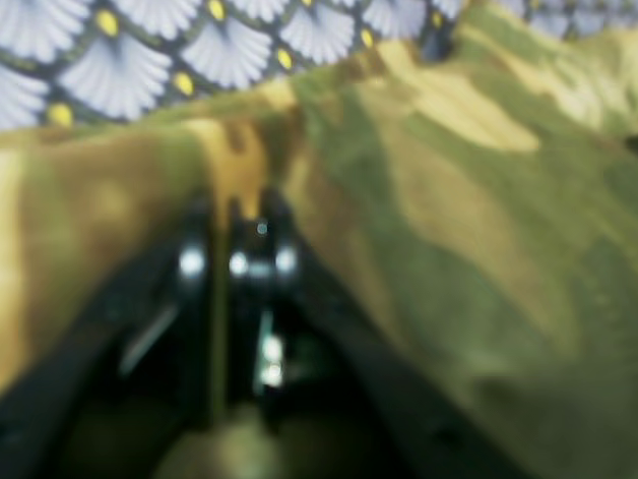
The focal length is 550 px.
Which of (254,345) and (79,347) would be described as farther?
(254,345)

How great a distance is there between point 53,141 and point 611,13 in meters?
0.298

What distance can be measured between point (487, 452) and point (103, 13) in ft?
0.432

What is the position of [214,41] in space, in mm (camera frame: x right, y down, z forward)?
(-30, -57, 158)

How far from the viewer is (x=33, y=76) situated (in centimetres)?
12.4

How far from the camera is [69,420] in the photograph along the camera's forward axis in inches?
2.40

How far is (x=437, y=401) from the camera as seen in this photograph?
72 mm

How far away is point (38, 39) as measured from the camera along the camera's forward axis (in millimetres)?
125

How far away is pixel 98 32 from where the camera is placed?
0.135m

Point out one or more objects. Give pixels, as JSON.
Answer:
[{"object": "T-shirt", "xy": [476, 223]}]

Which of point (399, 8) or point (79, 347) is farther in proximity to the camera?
point (399, 8)

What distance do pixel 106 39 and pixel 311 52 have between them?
0.226 ft

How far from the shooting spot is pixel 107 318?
0.079 meters

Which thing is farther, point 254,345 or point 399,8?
point 399,8

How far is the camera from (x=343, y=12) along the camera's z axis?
19.2 centimetres

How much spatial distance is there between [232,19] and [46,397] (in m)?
0.131

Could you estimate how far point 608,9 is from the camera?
0.313 metres

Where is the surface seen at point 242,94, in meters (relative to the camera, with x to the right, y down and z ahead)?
(-0.023, -0.042, 0.159)
